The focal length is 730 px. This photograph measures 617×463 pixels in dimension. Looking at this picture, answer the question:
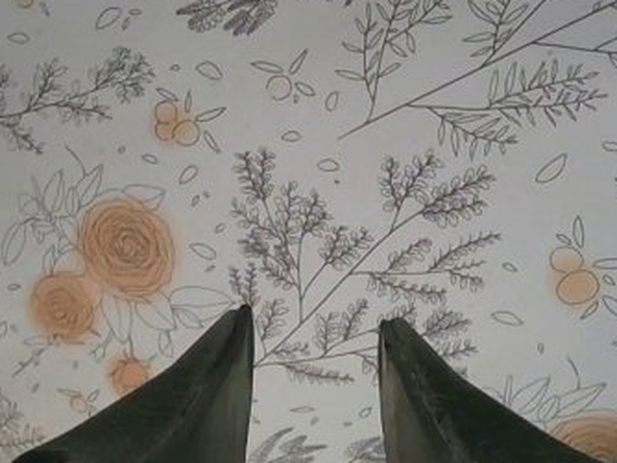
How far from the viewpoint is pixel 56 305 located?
286 millimetres

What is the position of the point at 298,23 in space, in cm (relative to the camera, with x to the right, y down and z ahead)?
(-0.3, -6.4, 22.4)

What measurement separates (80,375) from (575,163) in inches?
8.05

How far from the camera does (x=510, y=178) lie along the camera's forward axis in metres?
0.221

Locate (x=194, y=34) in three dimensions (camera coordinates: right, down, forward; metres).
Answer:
(-0.036, -0.063, 0.234)

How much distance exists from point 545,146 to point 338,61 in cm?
6.8

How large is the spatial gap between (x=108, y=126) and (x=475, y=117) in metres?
0.125

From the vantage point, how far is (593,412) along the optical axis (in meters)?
0.238

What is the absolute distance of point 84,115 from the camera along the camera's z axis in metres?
0.255

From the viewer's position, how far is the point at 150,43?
239mm

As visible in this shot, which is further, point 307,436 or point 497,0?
point 307,436

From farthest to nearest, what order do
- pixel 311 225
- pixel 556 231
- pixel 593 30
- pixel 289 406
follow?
pixel 289 406 > pixel 311 225 > pixel 556 231 > pixel 593 30

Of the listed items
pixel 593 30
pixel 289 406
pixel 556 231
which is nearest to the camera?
pixel 593 30

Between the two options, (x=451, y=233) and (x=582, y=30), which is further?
(x=451, y=233)

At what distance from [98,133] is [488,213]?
0.136 m

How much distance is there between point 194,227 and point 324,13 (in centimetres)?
8.7

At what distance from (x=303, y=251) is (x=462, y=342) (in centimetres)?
6.1

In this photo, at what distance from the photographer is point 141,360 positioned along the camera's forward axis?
0.282 metres

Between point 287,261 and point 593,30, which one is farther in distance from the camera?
point 287,261

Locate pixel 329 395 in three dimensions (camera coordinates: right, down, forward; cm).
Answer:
(0.8, 6.0, 26.4)

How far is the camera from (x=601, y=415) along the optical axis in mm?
237

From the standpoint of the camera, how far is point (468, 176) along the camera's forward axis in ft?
0.735

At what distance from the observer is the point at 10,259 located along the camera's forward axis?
11.20 inches
